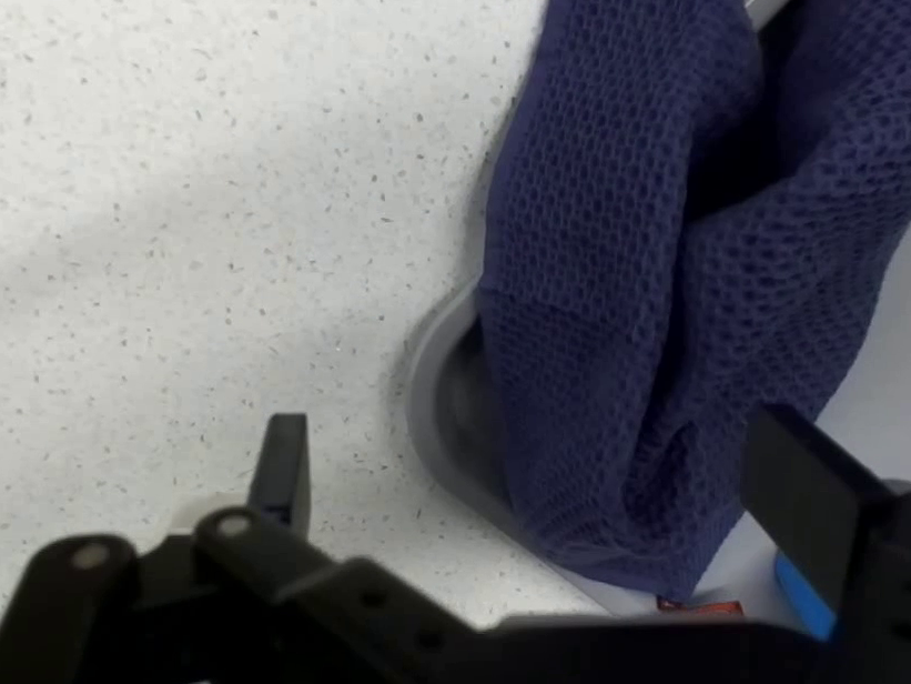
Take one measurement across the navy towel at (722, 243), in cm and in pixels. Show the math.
Actual size ≈ 12.7 cm
Edges: (495, 173), (877, 291)
Apparent size = √((877 - 495)² + (291 - 173)²) = 400 px
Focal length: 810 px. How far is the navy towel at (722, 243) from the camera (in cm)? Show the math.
Depth = focal length × actual size / apparent size = 810 × 12.7 / 400 = 25.7 cm
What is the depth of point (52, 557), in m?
0.106
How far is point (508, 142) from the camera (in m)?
0.278
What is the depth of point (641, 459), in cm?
24.5
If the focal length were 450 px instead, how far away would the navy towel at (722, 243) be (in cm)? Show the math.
Depth = focal length × actual size / apparent size = 450 × 12.7 / 400 = 14.3 cm
